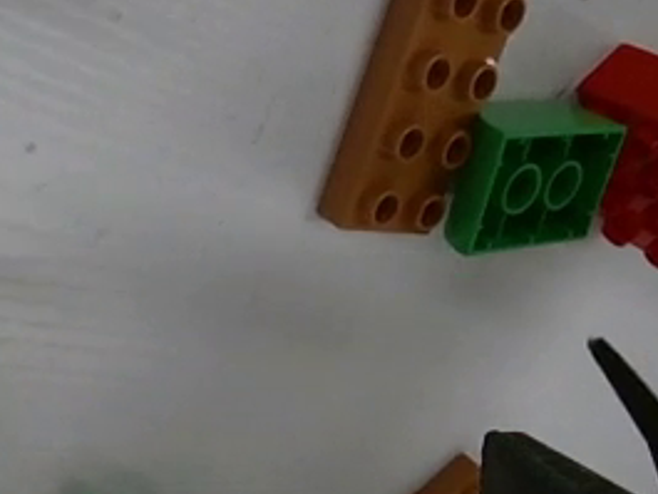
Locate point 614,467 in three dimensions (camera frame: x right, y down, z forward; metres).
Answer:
(0.120, 0.094, 0.416)

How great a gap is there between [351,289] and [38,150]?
10.1cm

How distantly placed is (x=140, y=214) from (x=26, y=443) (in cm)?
5.8

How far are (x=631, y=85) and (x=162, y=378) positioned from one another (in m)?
0.15

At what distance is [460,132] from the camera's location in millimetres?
235

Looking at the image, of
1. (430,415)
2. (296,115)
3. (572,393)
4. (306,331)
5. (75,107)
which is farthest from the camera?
(572,393)

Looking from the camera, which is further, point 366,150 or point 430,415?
point 430,415

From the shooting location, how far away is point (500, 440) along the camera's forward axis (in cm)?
14.3

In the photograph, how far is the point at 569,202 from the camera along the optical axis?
10.49 inches

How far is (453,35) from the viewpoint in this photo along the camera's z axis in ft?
0.74

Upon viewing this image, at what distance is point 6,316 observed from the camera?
0.628 feet

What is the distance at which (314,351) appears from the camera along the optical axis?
10.14 inches

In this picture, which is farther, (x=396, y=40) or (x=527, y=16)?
(x=527, y=16)

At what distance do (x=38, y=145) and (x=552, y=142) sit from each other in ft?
0.43

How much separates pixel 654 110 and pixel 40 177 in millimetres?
160

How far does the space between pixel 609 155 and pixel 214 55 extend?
0.374 feet

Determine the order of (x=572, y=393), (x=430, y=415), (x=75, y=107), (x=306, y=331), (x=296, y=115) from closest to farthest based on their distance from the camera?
(x=75, y=107), (x=296, y=115), (x=306, y=331), (x=430, y=415), (x=572, y=393)

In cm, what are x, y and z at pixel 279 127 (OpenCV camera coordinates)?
(-1.1, -2.6, 21.6)

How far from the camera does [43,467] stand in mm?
215

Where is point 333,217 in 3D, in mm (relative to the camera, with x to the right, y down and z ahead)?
(1, -7, 231)

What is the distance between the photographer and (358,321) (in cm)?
26.3

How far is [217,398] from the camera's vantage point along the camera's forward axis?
9.52 inches
